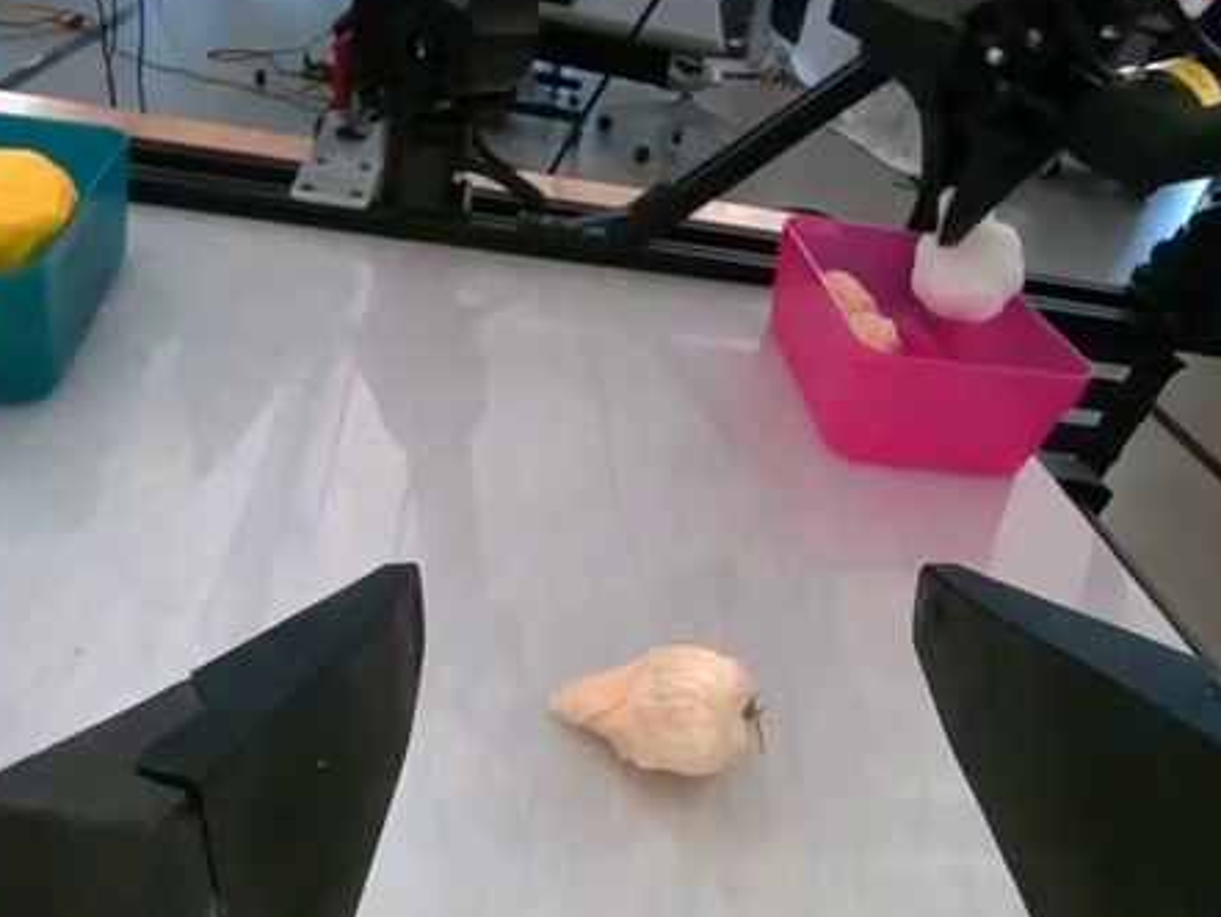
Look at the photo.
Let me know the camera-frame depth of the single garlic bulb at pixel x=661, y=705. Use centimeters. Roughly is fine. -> 28 centimeters.
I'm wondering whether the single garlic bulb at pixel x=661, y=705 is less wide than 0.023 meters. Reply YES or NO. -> NO.
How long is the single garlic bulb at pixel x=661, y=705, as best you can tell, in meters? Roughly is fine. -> 0.07 meters.
